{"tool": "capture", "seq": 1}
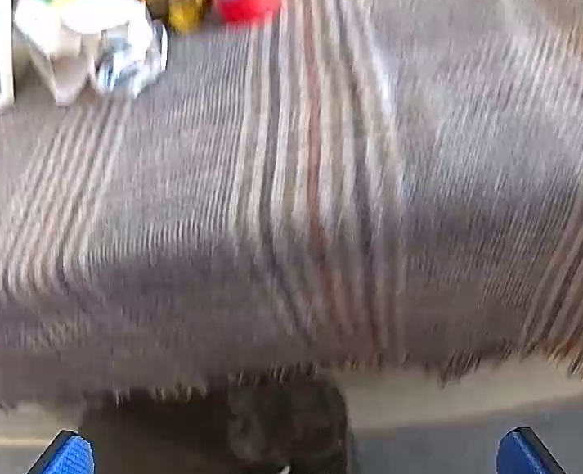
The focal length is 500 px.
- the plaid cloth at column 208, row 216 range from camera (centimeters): 18
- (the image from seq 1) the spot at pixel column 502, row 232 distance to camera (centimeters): 17
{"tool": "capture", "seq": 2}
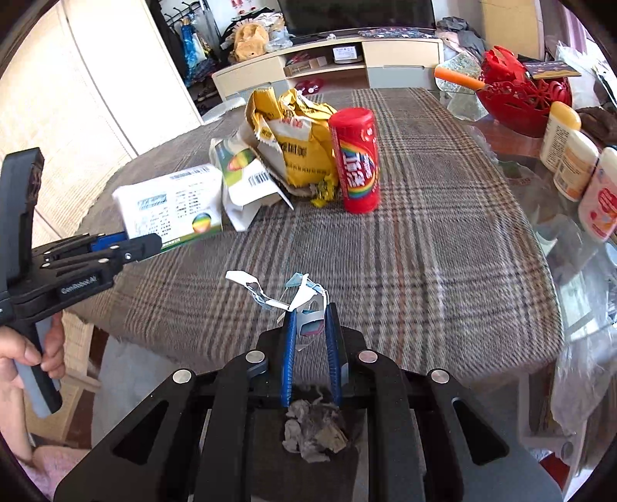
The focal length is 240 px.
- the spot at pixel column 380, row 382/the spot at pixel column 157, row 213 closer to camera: spot at pixel column 380, row 382
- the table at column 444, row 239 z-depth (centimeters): 17
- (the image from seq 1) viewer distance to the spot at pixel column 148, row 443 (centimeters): 48
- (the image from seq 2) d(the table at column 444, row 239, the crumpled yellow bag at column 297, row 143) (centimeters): 15
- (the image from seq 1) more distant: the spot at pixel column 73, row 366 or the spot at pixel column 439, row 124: spot at pixel column 73, row 366
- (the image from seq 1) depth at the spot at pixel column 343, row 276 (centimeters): 19
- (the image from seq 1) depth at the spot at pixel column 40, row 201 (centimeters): 22
